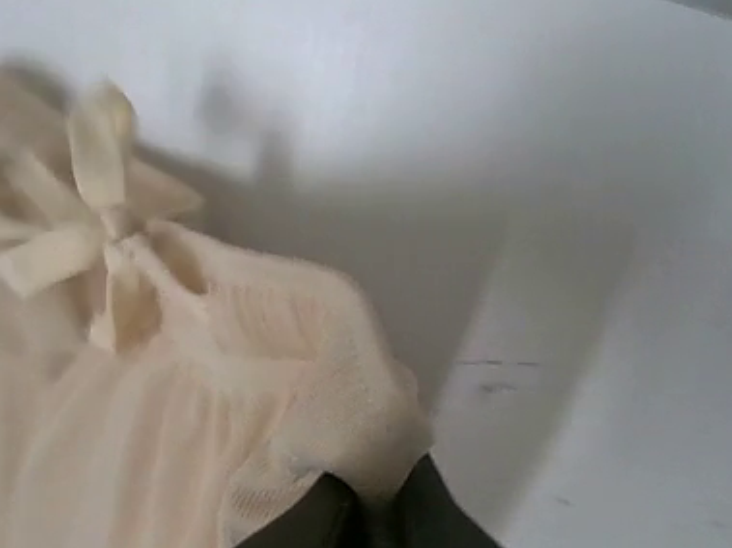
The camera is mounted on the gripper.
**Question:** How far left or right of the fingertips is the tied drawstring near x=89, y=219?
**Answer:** Left by 11.2 cm

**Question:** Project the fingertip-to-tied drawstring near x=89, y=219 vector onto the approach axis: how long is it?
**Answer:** 13.1 cm

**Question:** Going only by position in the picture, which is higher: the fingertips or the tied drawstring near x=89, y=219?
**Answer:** The tied drawstring near x=89, y=219

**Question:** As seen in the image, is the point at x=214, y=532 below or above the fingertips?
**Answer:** Below

